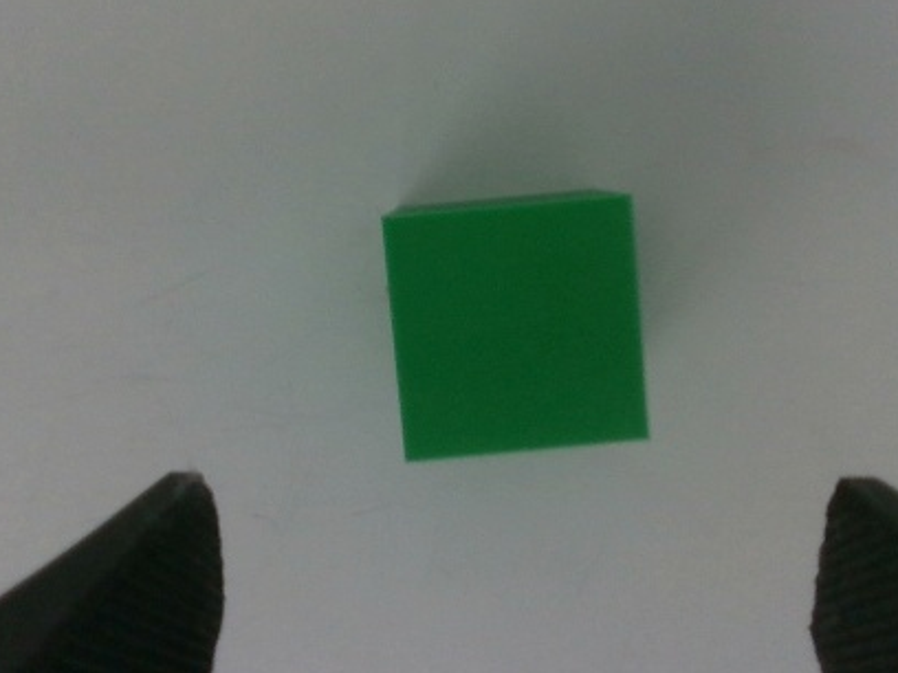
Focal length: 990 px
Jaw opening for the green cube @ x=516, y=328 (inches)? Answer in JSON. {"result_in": 1.9}
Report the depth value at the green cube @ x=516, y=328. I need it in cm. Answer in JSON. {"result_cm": 19.6}
